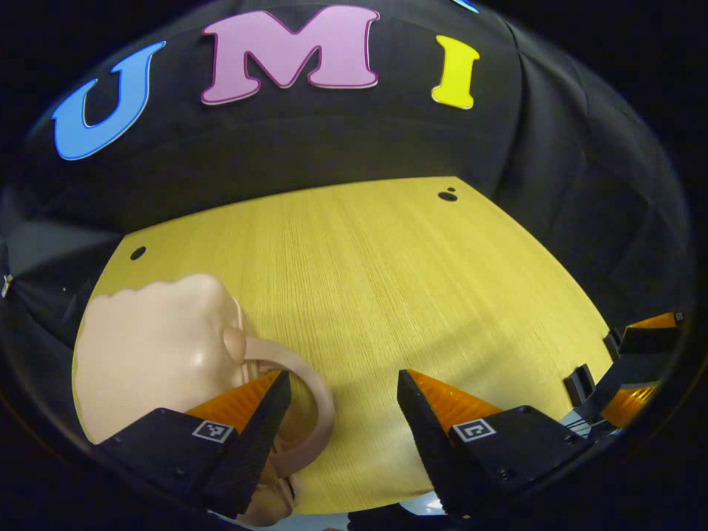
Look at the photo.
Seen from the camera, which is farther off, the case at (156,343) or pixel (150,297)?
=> pixel (150,297)
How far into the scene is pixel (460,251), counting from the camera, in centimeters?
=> 43.4 cm
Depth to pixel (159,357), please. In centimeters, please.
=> 12.5 cm
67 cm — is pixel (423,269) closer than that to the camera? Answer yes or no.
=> yes
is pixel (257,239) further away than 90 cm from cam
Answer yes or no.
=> no
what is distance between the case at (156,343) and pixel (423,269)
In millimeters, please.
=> 389 mm
